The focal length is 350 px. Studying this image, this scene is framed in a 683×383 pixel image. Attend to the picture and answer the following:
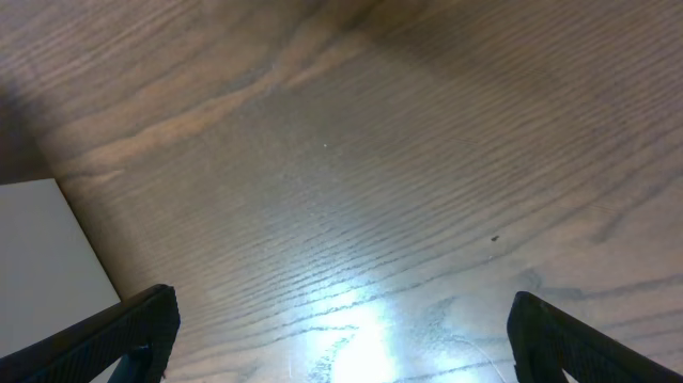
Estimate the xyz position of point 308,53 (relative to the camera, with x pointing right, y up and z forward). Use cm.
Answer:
(-2.2, 9.2, 23.0)

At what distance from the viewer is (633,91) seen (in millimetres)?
212

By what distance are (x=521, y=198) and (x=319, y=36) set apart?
17.1cm

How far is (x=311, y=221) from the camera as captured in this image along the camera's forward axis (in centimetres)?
24.8

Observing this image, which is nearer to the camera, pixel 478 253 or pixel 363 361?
pixel 478 253

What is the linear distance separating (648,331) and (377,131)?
0.740 ft

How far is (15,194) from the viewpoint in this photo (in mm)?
231

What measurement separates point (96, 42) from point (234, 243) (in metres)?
0.18

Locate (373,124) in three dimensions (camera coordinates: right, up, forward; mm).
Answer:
(21, 45, 233)

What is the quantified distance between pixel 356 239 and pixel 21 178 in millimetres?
268

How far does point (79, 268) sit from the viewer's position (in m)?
0.25

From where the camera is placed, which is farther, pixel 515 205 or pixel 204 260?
pixel 204 260

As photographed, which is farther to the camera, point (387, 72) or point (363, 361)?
point (363, 361)

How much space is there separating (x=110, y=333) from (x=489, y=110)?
0.736 ft

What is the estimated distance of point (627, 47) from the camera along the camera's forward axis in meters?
0.21

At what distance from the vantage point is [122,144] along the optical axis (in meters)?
0.26

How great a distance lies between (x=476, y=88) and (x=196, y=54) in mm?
190

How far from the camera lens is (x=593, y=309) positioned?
0.23 m

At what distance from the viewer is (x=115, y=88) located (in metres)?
0.25

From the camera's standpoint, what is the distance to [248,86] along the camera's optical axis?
9.38 inches

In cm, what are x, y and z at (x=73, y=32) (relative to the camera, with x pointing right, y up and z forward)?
(-19.4, 11.5, 24.6)
